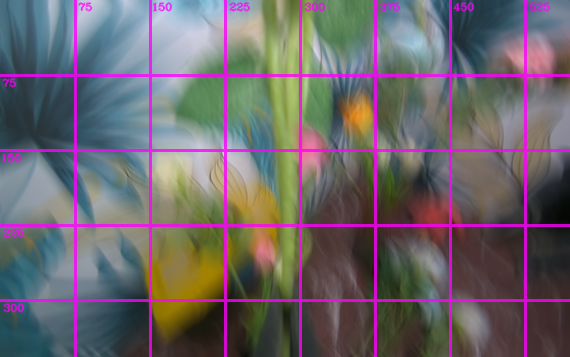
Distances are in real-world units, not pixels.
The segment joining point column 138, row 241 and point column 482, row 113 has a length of 0.750 m.
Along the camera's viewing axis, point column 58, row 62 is 0.312 m out.
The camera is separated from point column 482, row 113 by 0.358 m.
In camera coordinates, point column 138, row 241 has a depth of 0.476 m.
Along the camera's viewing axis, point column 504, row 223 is 0.201 m out.
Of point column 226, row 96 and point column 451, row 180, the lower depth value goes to point column 226, row 96.
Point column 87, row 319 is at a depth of 0.461 m.
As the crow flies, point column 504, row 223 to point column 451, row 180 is 0.651 m.
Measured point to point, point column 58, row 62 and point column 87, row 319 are 0.505 m apart.
